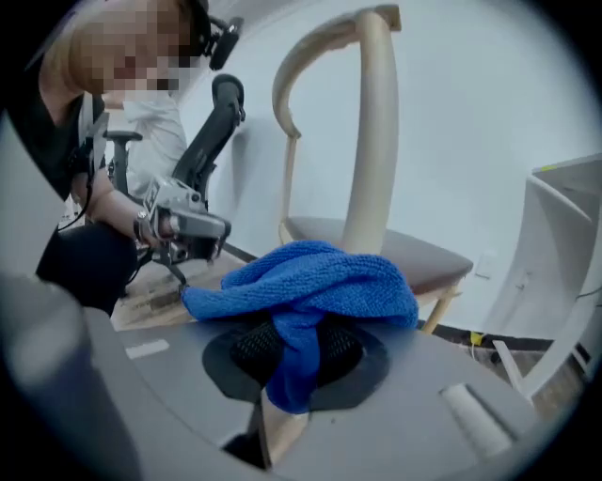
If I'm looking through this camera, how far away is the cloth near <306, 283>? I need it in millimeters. 64 millimeters
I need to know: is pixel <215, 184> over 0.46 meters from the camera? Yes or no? yes
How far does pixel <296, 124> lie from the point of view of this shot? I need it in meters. 0.609 meters
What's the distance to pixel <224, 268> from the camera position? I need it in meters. 0.901 meters
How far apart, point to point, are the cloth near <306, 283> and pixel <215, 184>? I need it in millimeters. 1297 millimeters
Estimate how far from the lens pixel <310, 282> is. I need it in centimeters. 6.4 centimeters
